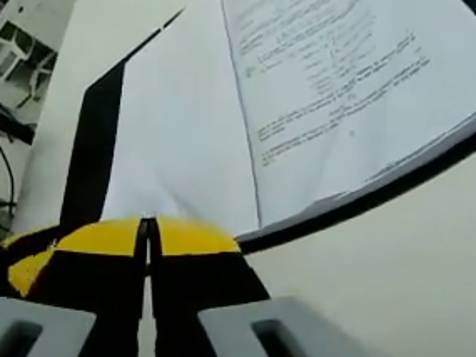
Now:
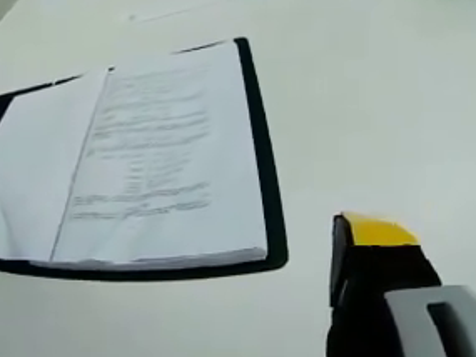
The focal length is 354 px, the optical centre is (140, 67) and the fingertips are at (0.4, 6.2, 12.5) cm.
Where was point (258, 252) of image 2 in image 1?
out of view
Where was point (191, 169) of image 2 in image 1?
[381, 30]
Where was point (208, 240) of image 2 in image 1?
[456, 102]
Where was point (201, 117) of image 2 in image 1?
out of view
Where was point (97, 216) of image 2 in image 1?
[298, 140]
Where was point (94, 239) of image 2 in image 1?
[308, 171]
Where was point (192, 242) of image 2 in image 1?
[439, 115]
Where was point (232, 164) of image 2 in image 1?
out of view
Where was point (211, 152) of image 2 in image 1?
[392, 1]
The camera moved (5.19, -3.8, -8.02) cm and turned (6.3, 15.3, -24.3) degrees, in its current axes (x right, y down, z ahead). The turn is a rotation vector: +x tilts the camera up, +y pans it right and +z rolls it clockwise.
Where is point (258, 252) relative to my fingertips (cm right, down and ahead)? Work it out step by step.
In image 1: out of view, so can't triangulate
Estimated depth: about 22.1 cm
Right of the camera: about 8.5 cm
Down from the camera: about 13.5 cm
Offset = (right, down, depth) - fingertips = (8.5, 13.5, 22.1) - (0.4, 6.2, 12.5) = (8.1, 7.3, 9.6) cm
Is that point where the fingertips would close? no
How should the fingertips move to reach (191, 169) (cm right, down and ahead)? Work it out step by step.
In image 1: (381, 30)
Lens distortion: too large to triangulate
Estimated depth: about 30.9 cm
Right of the camera: about 4.6 cm
Down from the camera: about 9.3 cm
Offset = (right, down, depth) - fingertips = (4.6, 9.3, 30.9) - (0.4, 6.2, 12.5) = (4.2, 3.1, 18.4) cm
Is that point where the fingertips would close? no
